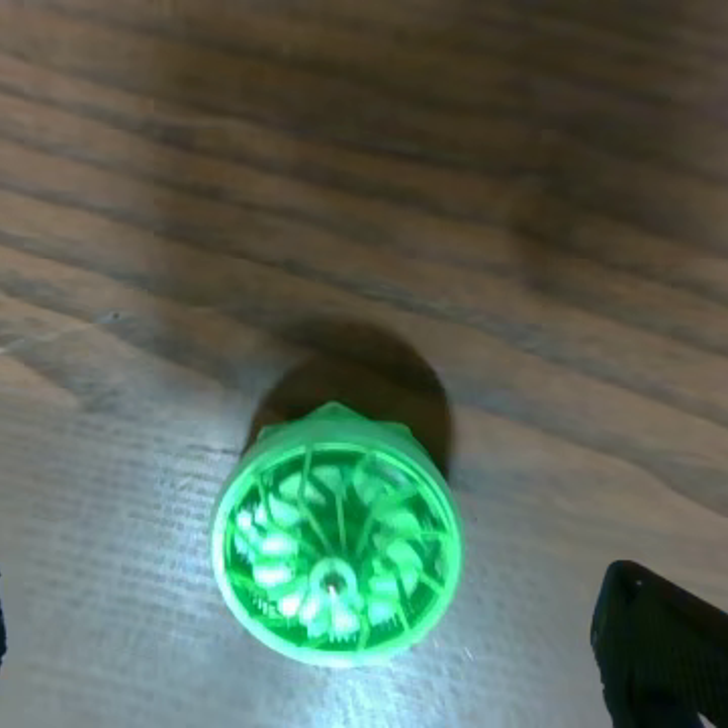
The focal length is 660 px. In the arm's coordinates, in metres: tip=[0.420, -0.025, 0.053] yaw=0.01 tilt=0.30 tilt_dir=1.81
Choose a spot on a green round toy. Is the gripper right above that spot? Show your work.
Green round toy: at (338, 524)
Where the gripper would land: (295, 510)
Offset right in the image: about 0.009 m
Offset up in the image: about -0.002 m
Image right, in the arm's axes = (cos(yaw), sin(yaw)) = (cos(0.01), sin(0.01)) = (1.000, 0.010)
Image up, in the arm's axes = (-sin(yaw), cos(yaw)) = (-0.010, 1.000)
Move = offset right * image right + offset up * image up = 0.009 * (1.000, 0.010) + (-0.002) * (-0.010, 1.000) = (0.009, -0.002) m
Goal = tip + move = (0.420, -0.025) + (0.009, -0.002) = (0.429, -0.027) m
Length of the move = sqrt(0.009^2 + (-0.002)^2) = 0.009 m
Lined up (within 0.02 m)? 0.009 < 0.02, so yes
